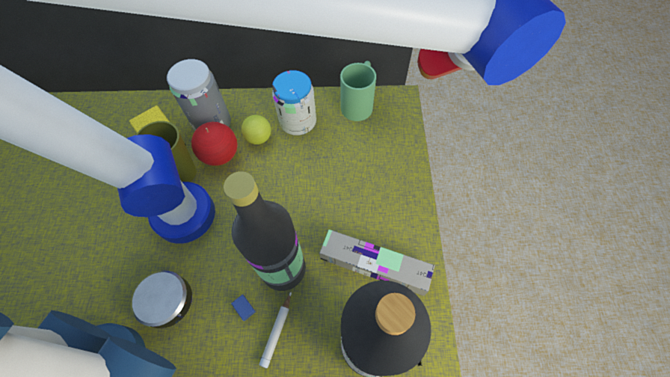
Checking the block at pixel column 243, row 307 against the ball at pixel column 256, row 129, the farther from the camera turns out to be the ball.
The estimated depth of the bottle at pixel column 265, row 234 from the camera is forty-two centimetres.
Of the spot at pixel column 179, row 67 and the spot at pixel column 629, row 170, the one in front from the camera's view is the spot at pixel column 179, row 67.
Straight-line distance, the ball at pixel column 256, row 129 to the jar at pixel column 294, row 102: nine centimetres.
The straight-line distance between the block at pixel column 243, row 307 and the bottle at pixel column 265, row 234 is twenty-two centimetres.
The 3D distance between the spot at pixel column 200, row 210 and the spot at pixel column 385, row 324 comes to forty-five centimetres.
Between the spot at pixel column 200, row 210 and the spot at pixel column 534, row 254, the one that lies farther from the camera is the spot at pixel column 534, row 254.
